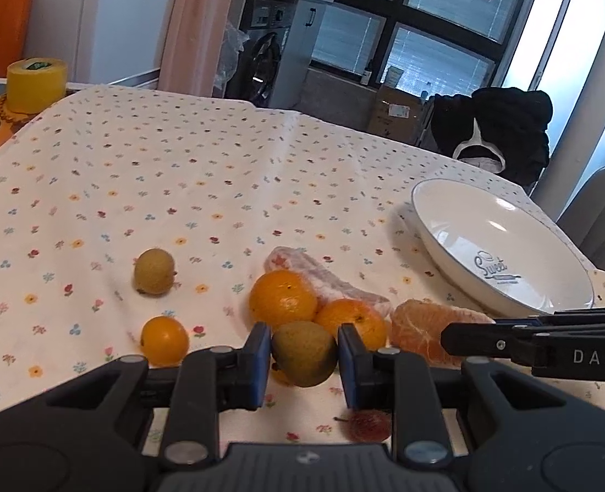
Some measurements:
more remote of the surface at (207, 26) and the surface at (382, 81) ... The surface at (382, 81)
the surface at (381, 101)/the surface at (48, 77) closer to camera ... The surface at (48, 77)
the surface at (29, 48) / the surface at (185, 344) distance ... 40.6 inches
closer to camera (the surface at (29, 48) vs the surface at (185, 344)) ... The surface at (185, 344)
